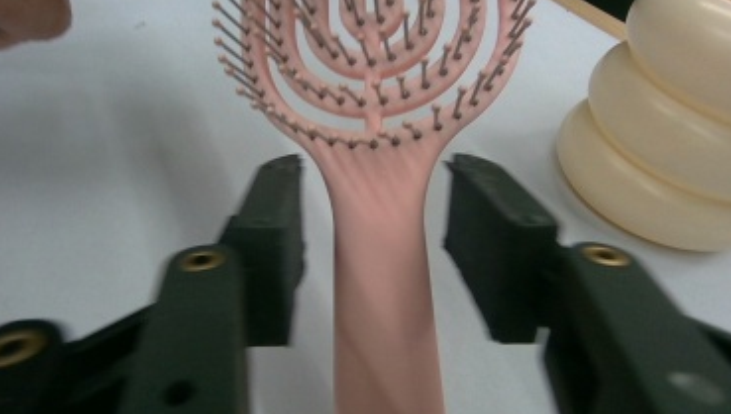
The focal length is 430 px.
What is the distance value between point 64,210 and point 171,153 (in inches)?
2.00

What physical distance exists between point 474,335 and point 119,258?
13.6 centimetres

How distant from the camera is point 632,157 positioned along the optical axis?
0.633 ft

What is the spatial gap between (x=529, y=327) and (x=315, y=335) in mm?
87

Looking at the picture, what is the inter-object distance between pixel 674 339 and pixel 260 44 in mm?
90

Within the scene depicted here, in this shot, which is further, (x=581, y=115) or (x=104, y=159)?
(x=581, y=115)

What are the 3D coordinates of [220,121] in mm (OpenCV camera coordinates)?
(-75, -44, 219)

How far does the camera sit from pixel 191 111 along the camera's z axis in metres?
0.220

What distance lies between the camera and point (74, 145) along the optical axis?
191 millimetres

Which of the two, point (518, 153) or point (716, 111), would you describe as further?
point (518, 153)

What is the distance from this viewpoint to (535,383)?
0.154 metres

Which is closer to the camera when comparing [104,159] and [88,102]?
[104,159]

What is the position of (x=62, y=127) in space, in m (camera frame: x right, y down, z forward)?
(-0.145, -0.038, 0.198)

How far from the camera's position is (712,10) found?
6.16 inches

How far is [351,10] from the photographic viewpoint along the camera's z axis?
0.093 meters

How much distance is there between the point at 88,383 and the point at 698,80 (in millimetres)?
204

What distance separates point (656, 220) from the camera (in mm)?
197

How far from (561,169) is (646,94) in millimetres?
63

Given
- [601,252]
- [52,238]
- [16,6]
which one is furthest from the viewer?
[52,238]

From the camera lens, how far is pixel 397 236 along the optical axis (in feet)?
0.309

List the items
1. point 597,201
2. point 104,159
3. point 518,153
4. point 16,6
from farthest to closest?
point 518,153, point 597,201, point 104,159, point 16,6

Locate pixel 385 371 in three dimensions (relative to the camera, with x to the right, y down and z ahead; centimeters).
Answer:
(0.4, 3.5, 9.3)

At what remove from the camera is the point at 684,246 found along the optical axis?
0.668 ft
